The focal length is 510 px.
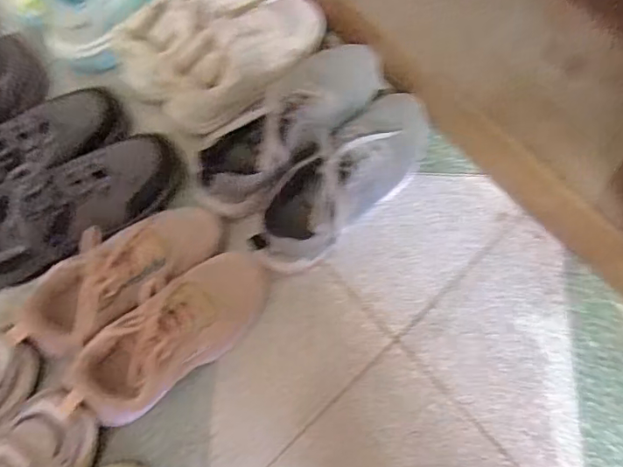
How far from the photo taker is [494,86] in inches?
23.72

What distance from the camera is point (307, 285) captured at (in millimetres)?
642

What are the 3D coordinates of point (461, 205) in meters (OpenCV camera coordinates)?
(0.196, -0.036, 0.663)

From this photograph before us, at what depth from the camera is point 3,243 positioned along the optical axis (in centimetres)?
58.2

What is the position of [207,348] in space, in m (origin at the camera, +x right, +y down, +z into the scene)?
(-0.120, 0.133, 0.601)

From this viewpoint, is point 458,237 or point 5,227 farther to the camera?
point 458,237

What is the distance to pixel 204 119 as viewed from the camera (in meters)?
0.669

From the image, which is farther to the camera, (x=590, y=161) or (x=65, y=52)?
(x=65, y=52)

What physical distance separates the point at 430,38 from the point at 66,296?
1.739 feet

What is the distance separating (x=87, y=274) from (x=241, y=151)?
0.220 meters

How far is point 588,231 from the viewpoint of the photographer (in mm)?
569

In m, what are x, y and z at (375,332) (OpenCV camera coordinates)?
(0.079, 0.121, 0.622)

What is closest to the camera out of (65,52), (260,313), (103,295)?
(103,295)

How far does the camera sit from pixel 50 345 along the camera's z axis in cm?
58.2

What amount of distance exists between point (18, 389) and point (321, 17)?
596 millimetres

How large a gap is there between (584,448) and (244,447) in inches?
15.39

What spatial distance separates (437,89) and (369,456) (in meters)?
0.443

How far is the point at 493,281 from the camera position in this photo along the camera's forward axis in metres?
0.637

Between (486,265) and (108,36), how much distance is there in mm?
576

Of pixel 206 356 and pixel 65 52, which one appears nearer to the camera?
pixel 206 356

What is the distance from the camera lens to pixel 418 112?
0.666m

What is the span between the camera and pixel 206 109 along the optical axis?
66.2cm

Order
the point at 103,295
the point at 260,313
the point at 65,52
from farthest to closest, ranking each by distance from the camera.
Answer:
1. the point at 65,52
2. the point at 260,313
3. the point at 103,295
